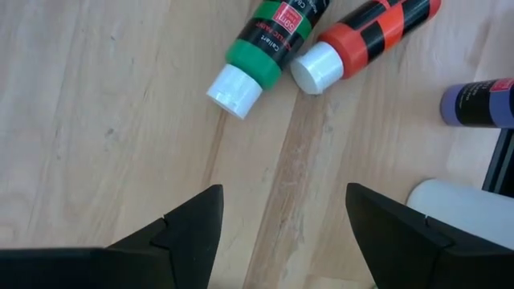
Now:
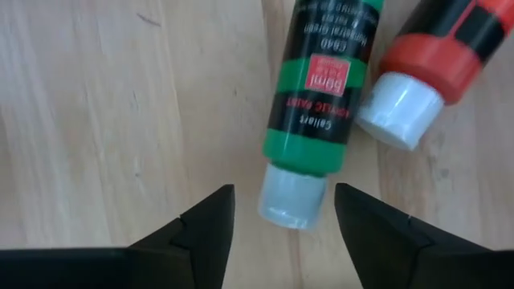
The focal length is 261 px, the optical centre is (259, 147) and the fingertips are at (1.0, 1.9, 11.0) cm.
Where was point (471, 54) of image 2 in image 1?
[366, 51]
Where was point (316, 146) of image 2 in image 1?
[265, 59]
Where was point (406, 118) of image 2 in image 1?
[321, 70]
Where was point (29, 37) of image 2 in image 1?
out of view
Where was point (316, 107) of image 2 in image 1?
[274, 33]
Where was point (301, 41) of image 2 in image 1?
out of view
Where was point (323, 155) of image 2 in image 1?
[267, 68]
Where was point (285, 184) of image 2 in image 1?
[236, 77]
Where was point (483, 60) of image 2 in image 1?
[369, 59]
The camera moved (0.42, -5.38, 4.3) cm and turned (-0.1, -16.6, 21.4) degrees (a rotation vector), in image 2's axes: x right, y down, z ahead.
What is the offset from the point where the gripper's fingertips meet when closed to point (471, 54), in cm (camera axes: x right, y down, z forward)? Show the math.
Same point in image 1: (366, 51)
Lens distortion: small
Without the rotation = (366, 51) rotated by (0.1, 16.6, -21.4) degrees = (414, -18)
Disparity in y = -18 − 54 = -72 px
Pixels from centre = -18 − 147 = -165 px
Depth = (focal length × move down − pixels from centre × move ahead) ÷ disparity = (261 × (-5.38) − (-165) × 4.3) ÷ (-72) = (-1404.18 − (-709.5)) ÷ (-72) = -694.68 ÷ (-72) = 9.6 cm
Right of the camera = (x − centre x) × depth ÷ focal length = (471 − 259) × 9.6 ÷ 261 = 7.8 cm
Down from the camera = (y − centre y) × depth ÷ focal length = (54 − 147) × 9.6 ÷ 261 = -3.4 cm
Offset = (right, down, depth) − fingertips = (7.8, -3.4, 9.6) − (1.0, 1.9, 11.0) = (6.8, -5.3, -1.4) cm
Is that point where the fingertips would close? no
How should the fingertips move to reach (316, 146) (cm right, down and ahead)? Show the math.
Same point in image 1: (265, 59)
Lens distortion: small
Without the rotation = (265, 59) rotated by (0.1, 16.6, -21.4) degrees = (307, 45)
Disparity in y = 45 − 146 = -101 px
Pixels from centre = 45 − 147 = -102 px
Depth = (focal length × move down − pixels from centre × move ahead) ÷ disparity = (261 × (-5.38) − (-102) × 4.3) ÷ (-101) = (-1404.18 − (-438.6)) ÷ (-101) = -965.58 ÷ (-101) = 9.6 cm
Right of the camera = (x − centre x) × depth ÷ focal length = (316 − 259) × 9.6 ÷ 261 = 2.1 cm
Down from the camera = (y − centre y) × depth ÷ focal length = (146 − 147) × 9.6 ÷ 261 = 0.0 cm
Offset = (right, down, depth) − fingertips = (2.1, 0.0, 9.6) − (1.0, 1.9, 11.0) = (1.1, -1.9, -1.4) cm
Is that point where the fingertips would close? no
